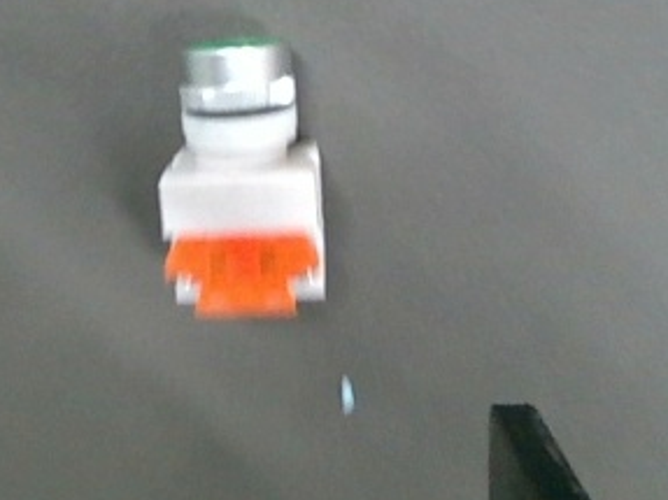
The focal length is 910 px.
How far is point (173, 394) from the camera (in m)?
0.255
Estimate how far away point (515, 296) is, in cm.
24.3
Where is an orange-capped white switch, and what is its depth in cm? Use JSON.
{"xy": [240, 191], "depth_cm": 21.1}
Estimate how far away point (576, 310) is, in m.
0.242
